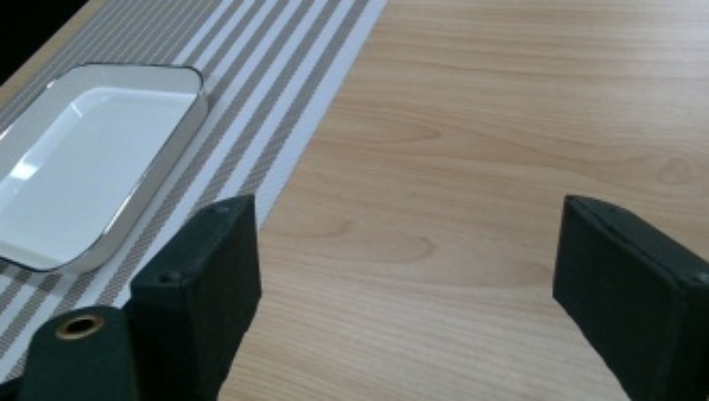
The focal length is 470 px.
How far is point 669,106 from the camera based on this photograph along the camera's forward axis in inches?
8.12

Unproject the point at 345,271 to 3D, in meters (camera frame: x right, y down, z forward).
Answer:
(-0.004, 0.032, 0.209)

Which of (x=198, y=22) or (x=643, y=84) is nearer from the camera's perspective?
(x=643, y=84)

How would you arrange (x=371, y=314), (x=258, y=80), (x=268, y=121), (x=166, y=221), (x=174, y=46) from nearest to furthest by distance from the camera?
(x=371, y=314)
(x=166, y=221)
(x=268, y=121)
(x=258, y=80)
(x=174, y=46)

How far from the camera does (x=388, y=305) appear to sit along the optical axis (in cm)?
19.4

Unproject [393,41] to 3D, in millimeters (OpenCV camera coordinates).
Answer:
(24, -100, 291)

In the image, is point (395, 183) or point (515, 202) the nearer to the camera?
point (515, 202)

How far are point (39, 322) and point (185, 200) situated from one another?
95 millimetres

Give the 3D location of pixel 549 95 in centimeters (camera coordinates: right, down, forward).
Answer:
(9.8, -5.3, 23.1)

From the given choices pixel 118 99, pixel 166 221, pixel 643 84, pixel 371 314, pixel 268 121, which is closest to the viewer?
pixel 371 314

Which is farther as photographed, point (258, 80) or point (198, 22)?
point (198, 22)

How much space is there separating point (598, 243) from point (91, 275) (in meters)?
0.255

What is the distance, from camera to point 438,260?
0.652ft

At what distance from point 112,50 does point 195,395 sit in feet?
1.305

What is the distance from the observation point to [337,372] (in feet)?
0.608

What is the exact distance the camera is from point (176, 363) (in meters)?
0.069

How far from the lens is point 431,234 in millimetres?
207

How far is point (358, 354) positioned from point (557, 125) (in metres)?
0.140

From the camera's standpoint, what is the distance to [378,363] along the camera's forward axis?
0.597ft

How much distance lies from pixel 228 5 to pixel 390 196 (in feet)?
0.814

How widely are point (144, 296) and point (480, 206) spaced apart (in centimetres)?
16.5

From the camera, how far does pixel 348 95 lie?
27.5 cm

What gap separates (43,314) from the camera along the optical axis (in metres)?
0.249
